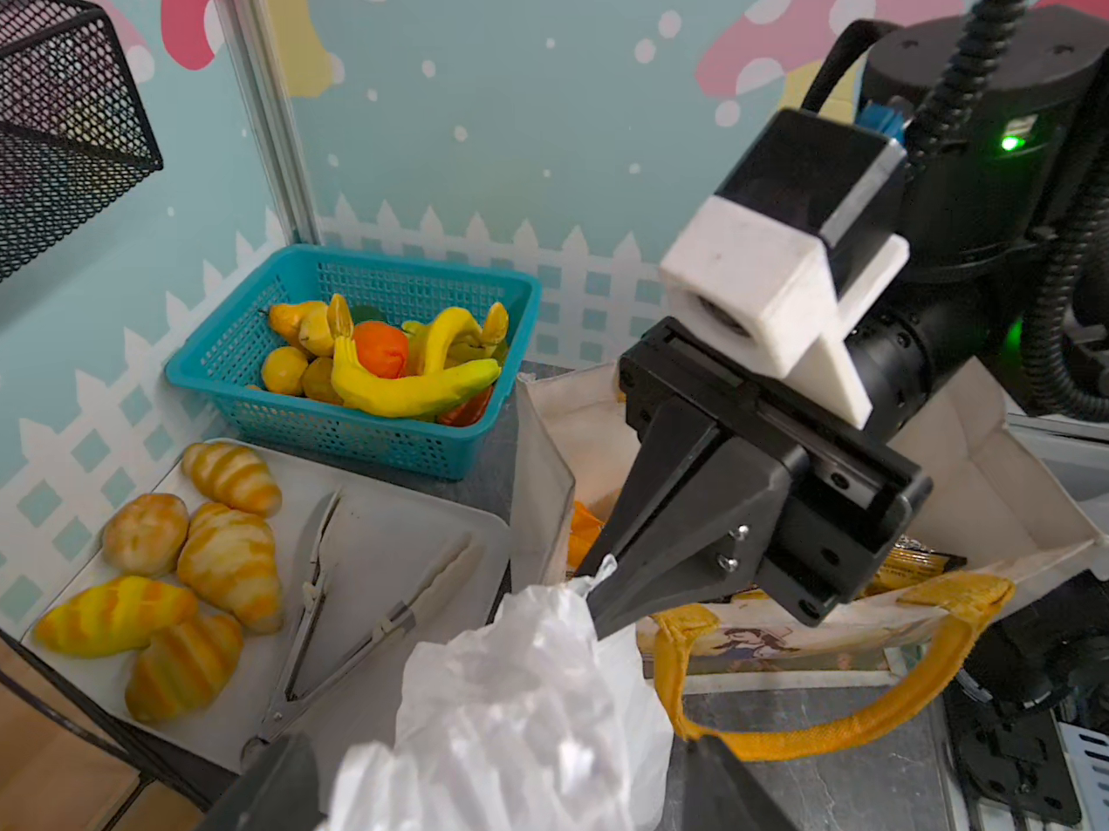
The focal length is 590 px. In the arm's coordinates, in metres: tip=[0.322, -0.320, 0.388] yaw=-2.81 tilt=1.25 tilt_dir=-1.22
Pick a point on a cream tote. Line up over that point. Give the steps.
Cream tote: at (1007, 477)
Going straight down, the gripper lands at: (489, 775)
Error right in the picture ~ 0.297 m
Error up in the picture ~ 0.194 m
Picture right, in the arm's axes = (cos(yaw), sin(yaw)) = (cos(-2.81), sin(-2.81)) = (-0.946, -0.326)
Picture up, in the arm's axes = (-sin(yaw), cos(yaw)) = (0.326, -0.946)
Move = error right * picture right + error up * picture up = 0.297 * (-0.946, -0.326) + 0.194 * (0.326, -0.946) = (-0.218, -0.280) m
Target = tip + move = (0.322, -0.320) + (-0.218, -0.280) = (0.104, -0.600) m
Length of the move = sqrt((-0.218)**2 + (-0.280)**2) = 0.355 m
Lined up before the move (within 0.02 m)? 0.355 >= 0.02, so no
